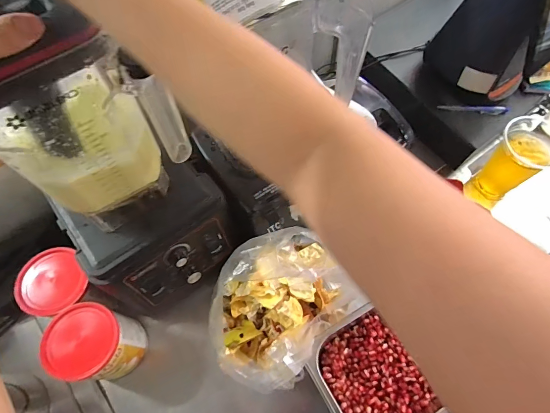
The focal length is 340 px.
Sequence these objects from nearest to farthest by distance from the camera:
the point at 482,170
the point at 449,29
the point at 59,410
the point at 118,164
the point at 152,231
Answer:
the point at 118,164 → the point at 152,231 → the point at 59,410 → the point at 449,29 → the point at 482,170

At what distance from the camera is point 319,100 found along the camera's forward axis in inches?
7.95

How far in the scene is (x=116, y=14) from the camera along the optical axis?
0.710 ft

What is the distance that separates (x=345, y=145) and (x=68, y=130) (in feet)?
0.81

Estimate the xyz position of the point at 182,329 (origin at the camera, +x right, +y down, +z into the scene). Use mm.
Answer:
(-156, 211, 570)

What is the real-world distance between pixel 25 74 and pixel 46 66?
0.01 m

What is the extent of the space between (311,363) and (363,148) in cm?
35.5

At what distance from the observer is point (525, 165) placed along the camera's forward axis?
1.887ft

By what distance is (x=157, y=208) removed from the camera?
47.1cm

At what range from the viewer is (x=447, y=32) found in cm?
62.6

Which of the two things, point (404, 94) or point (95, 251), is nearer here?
point (95, 251)

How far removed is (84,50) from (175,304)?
419 millimetres

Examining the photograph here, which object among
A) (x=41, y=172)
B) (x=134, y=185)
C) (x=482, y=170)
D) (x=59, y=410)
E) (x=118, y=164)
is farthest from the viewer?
(x=482, y=170)

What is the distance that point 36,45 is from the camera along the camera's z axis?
0.25 meters

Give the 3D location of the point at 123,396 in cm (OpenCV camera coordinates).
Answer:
(-24.0, 30.4, 53.1)

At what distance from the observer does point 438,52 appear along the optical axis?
0.65m

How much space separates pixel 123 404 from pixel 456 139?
76.5 centimetres

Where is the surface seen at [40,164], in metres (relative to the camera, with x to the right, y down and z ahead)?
(-0.209, -0.037, 0.315)

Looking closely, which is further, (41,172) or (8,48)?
(41,172)

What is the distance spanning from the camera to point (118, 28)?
22.1cm

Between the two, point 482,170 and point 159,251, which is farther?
point 482,170

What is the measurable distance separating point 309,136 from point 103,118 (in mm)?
214

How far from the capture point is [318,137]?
0.667ft
